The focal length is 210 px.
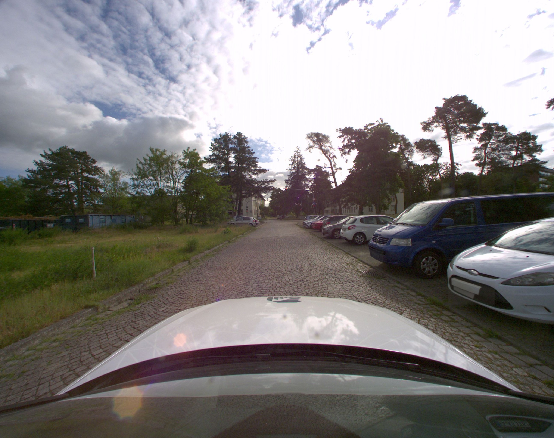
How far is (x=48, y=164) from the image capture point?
147 ft

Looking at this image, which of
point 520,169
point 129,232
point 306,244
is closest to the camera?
point 306,244

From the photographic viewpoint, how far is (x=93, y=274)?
5.28 m

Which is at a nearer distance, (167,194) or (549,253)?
(549,253)

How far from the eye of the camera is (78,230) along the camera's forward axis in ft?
56.8

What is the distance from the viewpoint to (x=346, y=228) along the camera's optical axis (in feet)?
35.6

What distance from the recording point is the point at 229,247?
10.6m

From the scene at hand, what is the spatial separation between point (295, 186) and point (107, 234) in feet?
198

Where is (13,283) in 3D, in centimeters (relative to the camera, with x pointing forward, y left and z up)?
(401, 518, -126)

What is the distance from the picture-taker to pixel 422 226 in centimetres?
504

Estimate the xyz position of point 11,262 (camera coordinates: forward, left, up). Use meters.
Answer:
(5.90, 7.67, -1.25)

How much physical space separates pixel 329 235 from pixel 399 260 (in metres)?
8.32

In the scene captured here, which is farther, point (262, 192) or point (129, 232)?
point (262, 192)

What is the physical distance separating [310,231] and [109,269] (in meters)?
16.1

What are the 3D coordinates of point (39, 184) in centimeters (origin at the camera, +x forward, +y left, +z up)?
(4253, 4946, 677)

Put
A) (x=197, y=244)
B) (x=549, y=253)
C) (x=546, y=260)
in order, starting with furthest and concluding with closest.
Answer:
(x=197, y=244)
(x=549, y=253)
(x=546, y=260)

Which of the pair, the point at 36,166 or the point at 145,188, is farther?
the point at 36,166

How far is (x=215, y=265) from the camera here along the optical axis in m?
6.68

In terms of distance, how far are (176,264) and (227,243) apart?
5.60 metres

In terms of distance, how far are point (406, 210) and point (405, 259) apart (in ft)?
6.97

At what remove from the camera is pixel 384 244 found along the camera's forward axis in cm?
548

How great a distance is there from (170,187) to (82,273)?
70.4 feet

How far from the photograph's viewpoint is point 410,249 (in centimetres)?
504
